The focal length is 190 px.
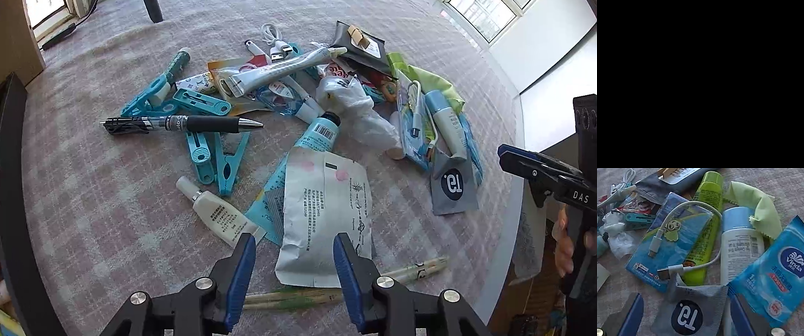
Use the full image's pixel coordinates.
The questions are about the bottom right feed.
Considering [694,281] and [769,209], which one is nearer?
[769,209]

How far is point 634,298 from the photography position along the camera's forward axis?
105mm

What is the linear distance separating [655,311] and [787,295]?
143 mm

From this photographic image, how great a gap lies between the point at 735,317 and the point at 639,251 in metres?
0.15

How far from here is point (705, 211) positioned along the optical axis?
220 mm

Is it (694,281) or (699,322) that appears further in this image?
(694,281)

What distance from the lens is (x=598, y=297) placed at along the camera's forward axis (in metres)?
0.23

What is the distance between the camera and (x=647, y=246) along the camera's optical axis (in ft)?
0.71

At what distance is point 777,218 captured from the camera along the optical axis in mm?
189

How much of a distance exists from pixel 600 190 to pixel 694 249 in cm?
25.6

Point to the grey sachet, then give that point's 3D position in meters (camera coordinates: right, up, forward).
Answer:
[692, 319], at (-0.007, -0.067, 0.180)

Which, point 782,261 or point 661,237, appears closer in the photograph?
point 782,261

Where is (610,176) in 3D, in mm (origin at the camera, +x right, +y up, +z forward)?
(-188, 159, 345)

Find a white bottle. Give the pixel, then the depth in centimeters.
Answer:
(741, 245), 18.6 centimeters

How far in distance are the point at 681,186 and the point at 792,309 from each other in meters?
0.20

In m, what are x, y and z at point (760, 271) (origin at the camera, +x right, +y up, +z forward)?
(0.056, -0.019, 0.173)

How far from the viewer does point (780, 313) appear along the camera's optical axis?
0.16 meters

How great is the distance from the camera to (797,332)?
0.536 ft

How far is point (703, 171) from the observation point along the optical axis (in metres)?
0.26

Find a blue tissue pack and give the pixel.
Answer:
(781, 270)
